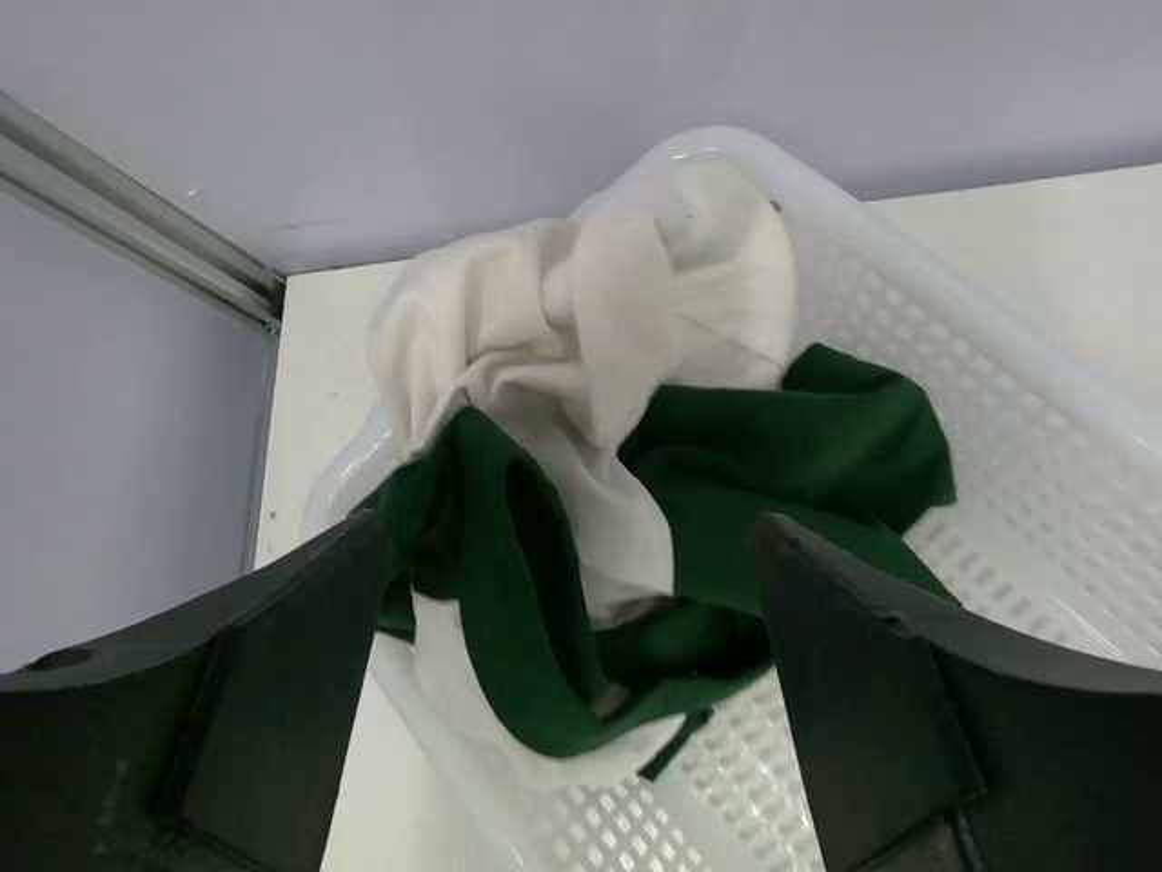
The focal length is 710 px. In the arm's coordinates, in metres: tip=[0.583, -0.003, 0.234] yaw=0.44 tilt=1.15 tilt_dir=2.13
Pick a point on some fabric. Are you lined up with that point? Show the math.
Fabric: at (841, 449)
Going straight down, the gripper lands at: (641, 572)
Gap right in the picture ≈ 0.069 m
Gap up in the picture ≈ 0.047 m
Picture right, in the arm's axes = (cos(yaw), sin(yaw)) = (cos(0.44), sin(0.44)) = (0.905, 0.426)
Picture up, in the arm's axes = (-sin(yaw), cos(yaw)) = (-0.426, 0.905)
Move = gap right * picture right + gap up * picture up = 0.069 * (0.905, 0.426) + 0.047 * (-0.426, 0.905) = (0.042, 0.072) m
Target = tip + move = (0.583, -0.003) + (0.042, 0.072) = (0.625, 0.069) m
Length of the move = sqrt(0.042^2 + 0.072^2) = 0.083 m
Lined up (within 0.02 m)? 0.083 >= 0.02, so no
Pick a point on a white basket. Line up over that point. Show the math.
White basket: at (1046, 545)
Going straight down, the gripper lands at: (641, 572)
Gap right in the picture ≈ 0.155 m
Gap up in the picture ≈ 0.019 m
Picture right, in the arm's axes = (cos(yaw), sin(yaw)) = (cos(0.44), sin(0.44)) = (0.905, 0.426)
Picture up, in the arm's axes = (-sin(yaw), cos(yaw)) = (-0.426, 0.905)
Move = gap right * picture right + gap up * picture up = 0.155 * (0.905, 0.426) + 0.019 * (-0.426, 0.905) = (0.132, 0.083) m
Target = tip + move = (0.583, -0.003) + (0.132, 0.083) = (0.715, 0.080) m
Length of the move = sqrt(0.132^2 + 0.083^2) = 0.156 m
Already lined up (within 0.02 m)? 0.156 >= 0.02, so no
